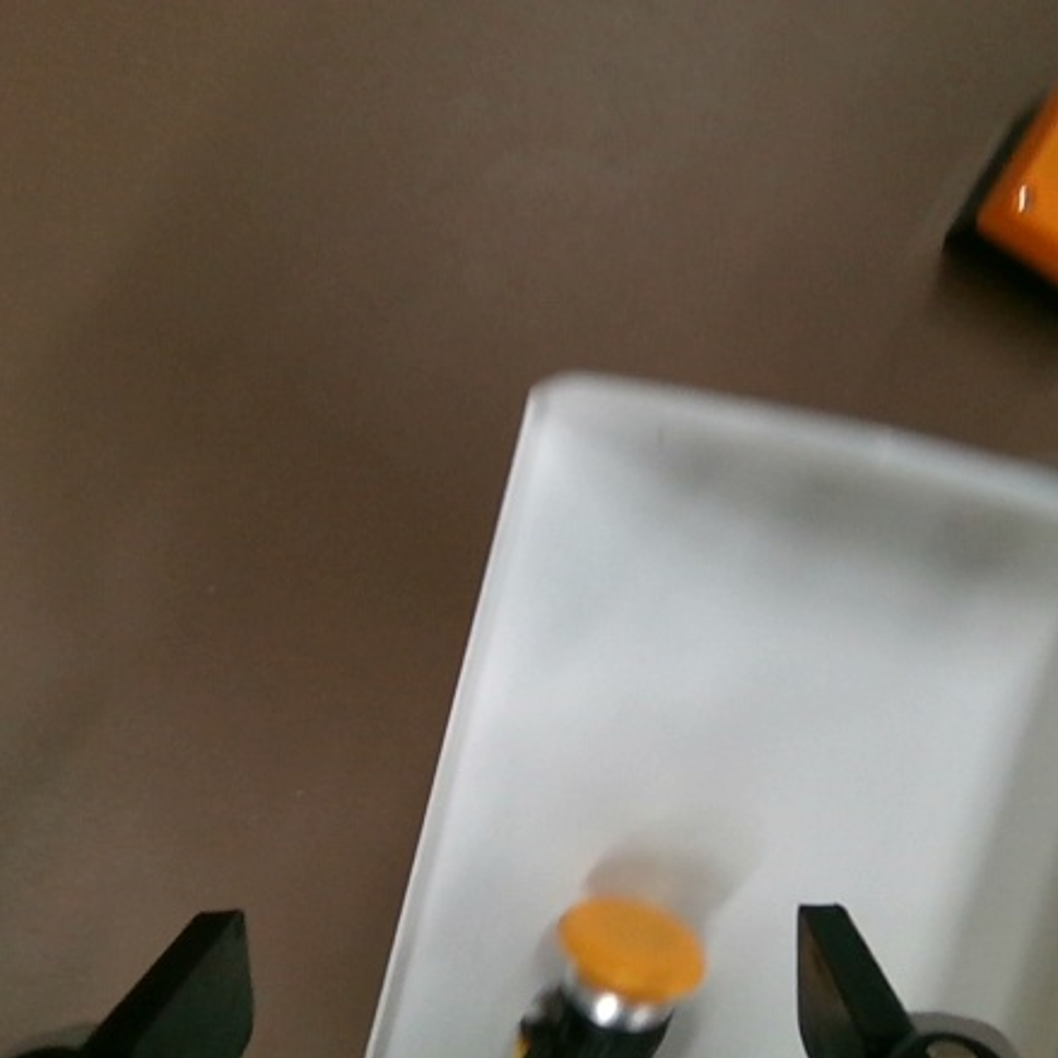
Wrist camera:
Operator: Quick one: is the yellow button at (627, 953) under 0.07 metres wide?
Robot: yes
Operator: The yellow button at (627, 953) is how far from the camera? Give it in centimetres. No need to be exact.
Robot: 24 centimetres.
